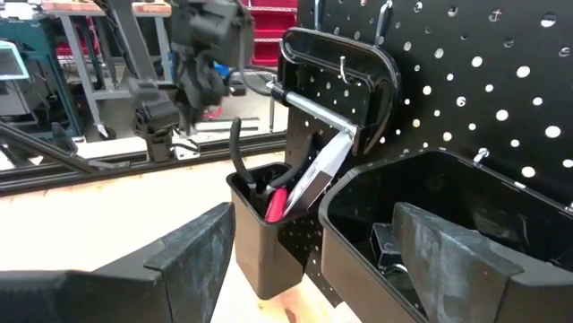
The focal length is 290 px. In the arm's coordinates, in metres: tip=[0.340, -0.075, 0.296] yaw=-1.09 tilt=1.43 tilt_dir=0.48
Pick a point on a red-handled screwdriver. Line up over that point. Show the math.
Red-handled screwdriver: pixel (276, 205)
Where the gripper would land: below the image
Offset right in the image: about -0.024 m
Offset up in the image: about 0.172 m
Image right, in the arm's axes = (cos(yaw), sin(yaw)) = (cos(-1.09), sin(-1.09)) = (0.462, -0.887)
Image up, in the arm's axes = (-sin(yaw), cos(yaw)) = (0.887, 0.462)
Move = offset right * image right + offset up * image up = -0.024 * (0.462, -0.887) + 0.172 * (0.887, 0.462) = (0.141, 0.101) m
Goal = tip + move = (0.340, -0.075) + (0.141, 0.101) = (0.481, 0.026) m
Length of the move = sqrt(0.141^2 + 0.101^2) = 0.173 m
Lined up before moving (within 0.02 m)? 0.173 >= 0.02, so no
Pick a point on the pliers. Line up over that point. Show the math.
Pliers: pixel (240, 166)
Where the gripper would land: below the image
Offset right in the image: about -0.066 m
Offset up in the image: about 0.200 m
Image right, in the arm's axes = (cos(yaw), sin(yaw)) = (cos(-1.09), sin(-1.09)) = (0.462, -0.887)
Image up, in the arm's axes = (-sin(yaw), cos(yaw)) = (0.887, 0.462)
Move = offset right * image right + offset up * image up = -0.066 * (0.462, -0.887) + 0.200 * (0.887, 0.462) = (0.147, 0.151) m
Goal = tip + move = (0.340, -0.075) + (0.147, 0.151) = (0.487, 0.076) m
Length of the move = sqrt(0.147^2 + 0.151^2) = 0.211 m
Lined up before moving (within 0.02 m)? 0.211 >= 0.02, so no
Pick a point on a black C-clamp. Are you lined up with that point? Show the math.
Black C-clamp: pixel (345, 66)
Where the gripper would land: below the image
Offset right in the image: about 0.036 m
Offset up in the image: about 0.160 m
Image right, in the arm's axes = (cos(yaw), sin(yaw)) = (cos(-1.09), sin(-1.09)) = (0.462, -0.887)
Image up, in the arm's axes = (-sin(yaw), cos(yaw)) = (0.887, 0.462)
Move = offset right * image right + offset up * image up = 0.036 * (0.462, -0.887) + 0.160 * (0.887, 0.462) = (0.159, 0.042) m
Goal = tip + move = (0.340, -0.075) + (0.159, 0.042) = (0.499, -0.033) m
Length of the move = sqrt(0.159^2 + 0.042^2) = 0.164 m
Lined up (within 0.02 m)? 0.164 >= 0.02, so no
